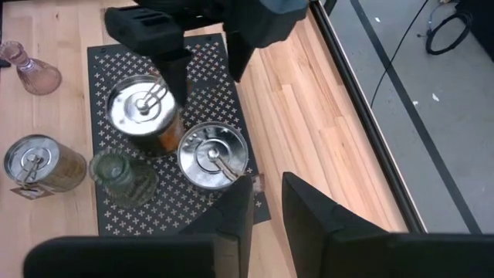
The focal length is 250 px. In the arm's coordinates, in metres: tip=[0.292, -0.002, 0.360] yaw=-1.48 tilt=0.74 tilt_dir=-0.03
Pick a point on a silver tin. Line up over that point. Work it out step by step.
Silver tin: pixel (213, 150)
Where the gripper would land: (228, 224)
Gap right in the picture ≈ -0.029 m
Gap up in the picture ≈ 0.066 m
Picture right, in the arm's axes = (cos(yaw), sin(yaw)) = (cos(-1.48), sin(-1.48)) = (0.091, -0.996)
Picture up, in the arm's axes = (-sin(yaw), cos(yaw)) = (0.996, 0.091)
Move = gap right × picture right + gap up × picture up = -0.029 × (0.091, -0.996) + 0.066 × (0.996, 0.091) = (0.063, 0.035) m
New position = tip + move = (0.292, -0.002) + (0.063, 0.035) = (0.355, 0.033) m
Distance to move = √(0.063² + 0.035²) = 0.072 m
Already lined up (within 0.02 m)? 0.072 ≥ 0.02, so no
